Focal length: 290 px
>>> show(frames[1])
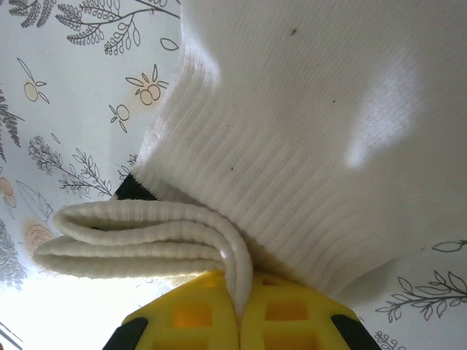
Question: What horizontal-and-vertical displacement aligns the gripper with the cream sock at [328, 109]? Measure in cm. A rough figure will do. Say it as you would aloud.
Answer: Right two centimetres / up six centimetres

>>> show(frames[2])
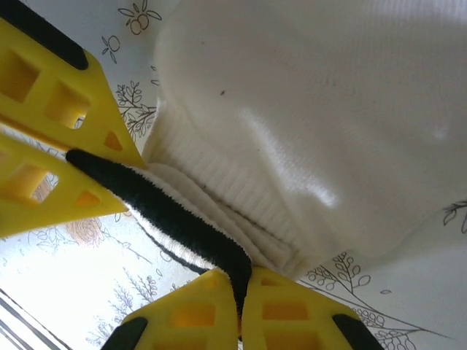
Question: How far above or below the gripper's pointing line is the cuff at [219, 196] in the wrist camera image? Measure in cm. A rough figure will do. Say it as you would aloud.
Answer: Up three centimetres

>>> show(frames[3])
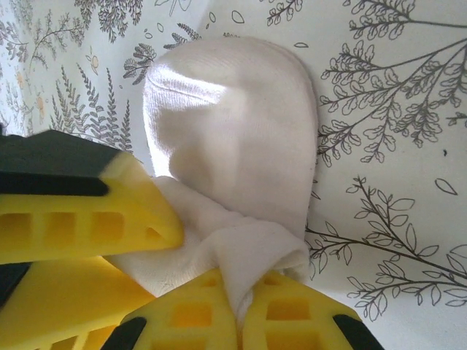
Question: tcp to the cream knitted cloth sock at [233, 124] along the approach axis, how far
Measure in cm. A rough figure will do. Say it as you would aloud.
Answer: Three centimetres

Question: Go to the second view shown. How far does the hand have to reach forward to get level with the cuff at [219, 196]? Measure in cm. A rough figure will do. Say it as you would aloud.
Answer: One centimetre

